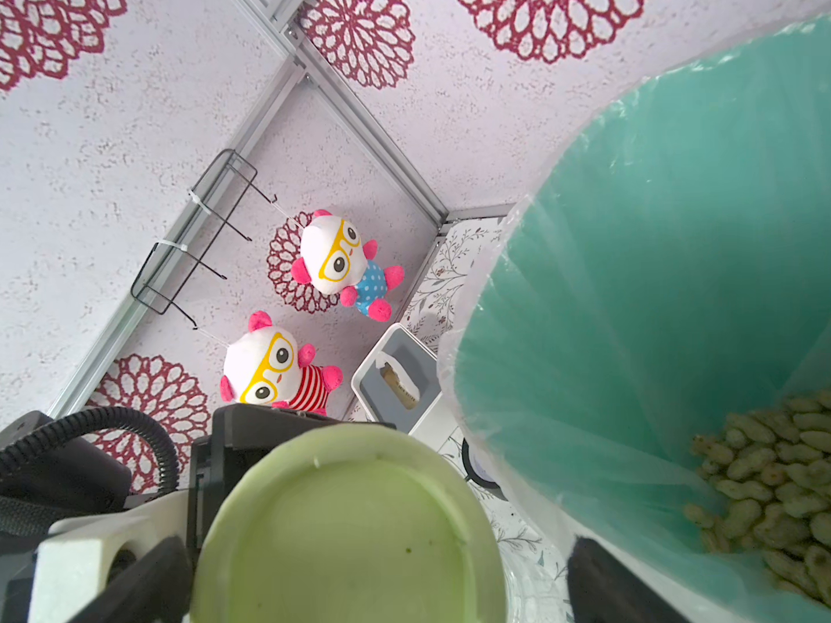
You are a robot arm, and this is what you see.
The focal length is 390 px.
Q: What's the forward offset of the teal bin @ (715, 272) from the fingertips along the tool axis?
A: Roughly 18 cm ahead of the tips.
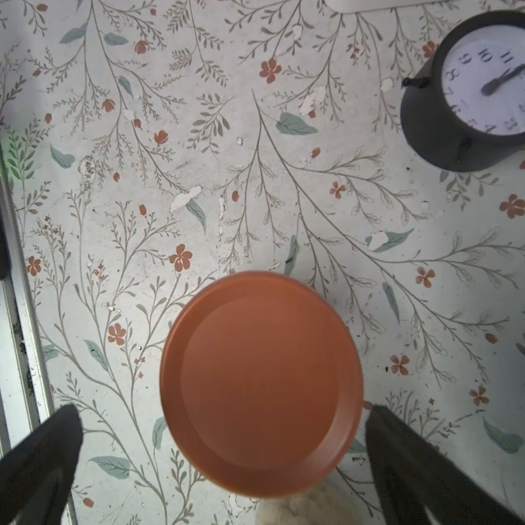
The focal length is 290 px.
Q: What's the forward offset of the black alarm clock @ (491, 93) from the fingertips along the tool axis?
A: Roughly 16 cm ahead of the tips.
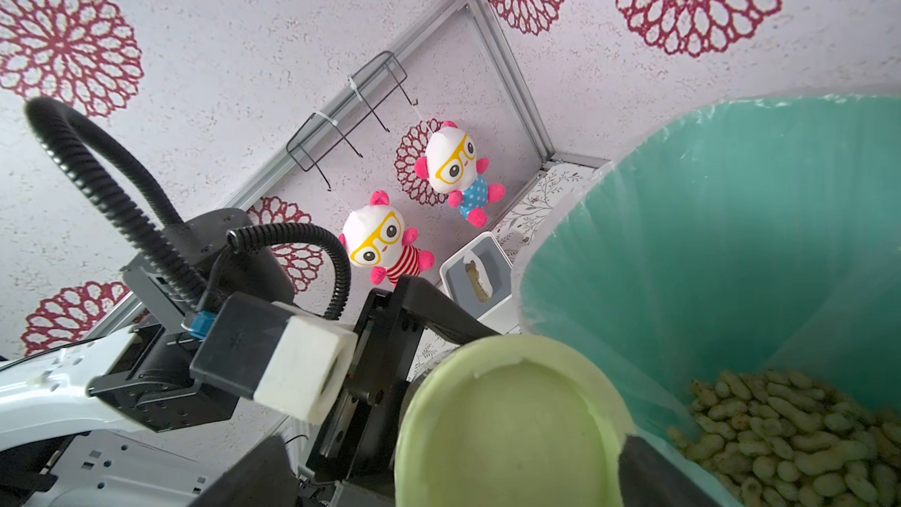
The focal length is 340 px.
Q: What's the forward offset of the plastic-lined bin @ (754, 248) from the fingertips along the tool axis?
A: Roughly 19 cm ahead of the tips.
